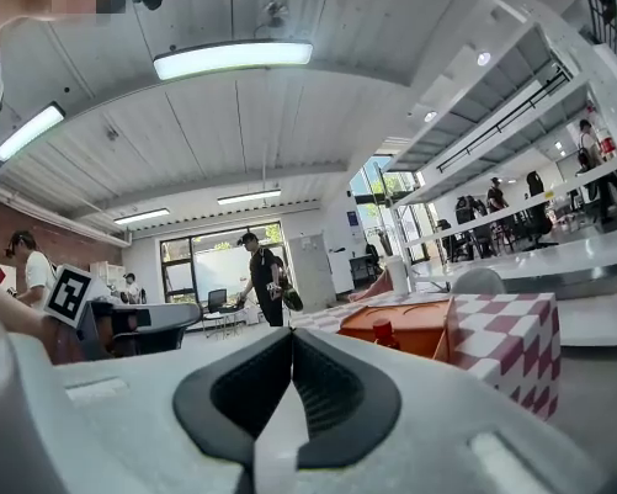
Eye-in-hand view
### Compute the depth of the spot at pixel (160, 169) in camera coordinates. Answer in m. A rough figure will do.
2.22 metres

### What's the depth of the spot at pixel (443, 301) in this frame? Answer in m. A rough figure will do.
0.39 metres

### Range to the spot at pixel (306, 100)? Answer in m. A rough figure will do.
1.86 metres

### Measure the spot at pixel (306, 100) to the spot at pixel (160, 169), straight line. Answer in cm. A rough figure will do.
234 centimetres

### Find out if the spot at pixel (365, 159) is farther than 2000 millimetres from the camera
yes

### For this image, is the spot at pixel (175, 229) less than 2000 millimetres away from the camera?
no

